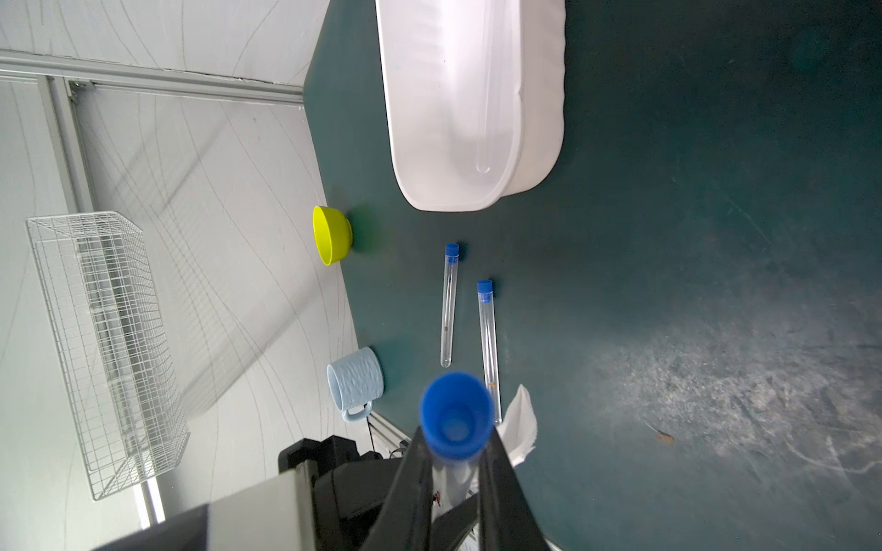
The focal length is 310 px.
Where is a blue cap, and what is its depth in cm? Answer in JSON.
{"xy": [455, 406], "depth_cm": 7.2}
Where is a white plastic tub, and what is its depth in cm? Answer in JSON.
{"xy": [473, 92], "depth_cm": 28.9}
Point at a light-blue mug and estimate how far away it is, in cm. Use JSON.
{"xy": [353, 373], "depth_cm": 59.7}
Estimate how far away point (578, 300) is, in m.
0.242
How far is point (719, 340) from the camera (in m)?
0.175
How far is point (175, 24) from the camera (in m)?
0.516
